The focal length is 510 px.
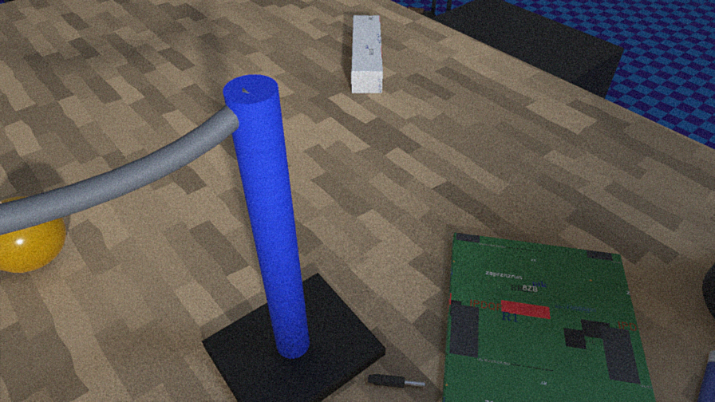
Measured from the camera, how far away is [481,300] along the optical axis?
482 mm

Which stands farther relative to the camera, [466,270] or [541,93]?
[541,93]

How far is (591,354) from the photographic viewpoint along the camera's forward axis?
44.2cm

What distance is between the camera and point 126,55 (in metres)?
0.843

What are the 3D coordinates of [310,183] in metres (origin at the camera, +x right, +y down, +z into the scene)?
(-0.058, -0.022, 0.620)

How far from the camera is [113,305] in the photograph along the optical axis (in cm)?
49.4

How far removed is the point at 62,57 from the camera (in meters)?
0.839

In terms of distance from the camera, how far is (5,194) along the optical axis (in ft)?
1.986

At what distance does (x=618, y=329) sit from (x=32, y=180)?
2.188 ft

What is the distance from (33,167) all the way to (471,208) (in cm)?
54.1

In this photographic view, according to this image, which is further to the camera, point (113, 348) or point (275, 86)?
point (113, 348)

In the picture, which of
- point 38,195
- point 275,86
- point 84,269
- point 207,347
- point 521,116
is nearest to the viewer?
point 38,195

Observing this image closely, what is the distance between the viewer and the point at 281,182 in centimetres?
30.3

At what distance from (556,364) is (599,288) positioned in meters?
0.102

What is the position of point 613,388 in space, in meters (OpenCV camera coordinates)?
(0.210, 0.154, 0.420)

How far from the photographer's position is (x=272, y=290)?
0.371m

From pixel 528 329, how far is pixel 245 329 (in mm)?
254
